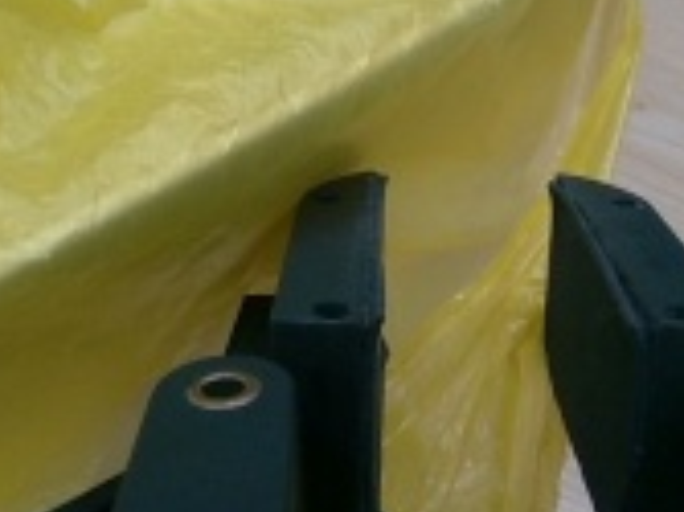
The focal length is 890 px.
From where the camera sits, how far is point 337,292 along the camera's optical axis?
7.8cm

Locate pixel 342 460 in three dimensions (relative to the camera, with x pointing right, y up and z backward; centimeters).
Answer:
(0.0, -1.7, -7.7)

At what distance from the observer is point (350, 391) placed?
7.5 centimetres

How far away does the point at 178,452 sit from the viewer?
0.063 m

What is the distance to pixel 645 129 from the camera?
12.92 inches

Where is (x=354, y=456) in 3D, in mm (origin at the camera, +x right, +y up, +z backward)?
(1, -17, -77)

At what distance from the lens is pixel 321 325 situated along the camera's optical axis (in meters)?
0.074

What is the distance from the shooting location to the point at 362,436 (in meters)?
0.077

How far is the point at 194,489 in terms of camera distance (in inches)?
2.34

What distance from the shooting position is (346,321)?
74 millimetres

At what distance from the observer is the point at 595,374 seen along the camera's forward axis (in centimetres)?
8.4

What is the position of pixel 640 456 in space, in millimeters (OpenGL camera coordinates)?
(25, -17, -75)
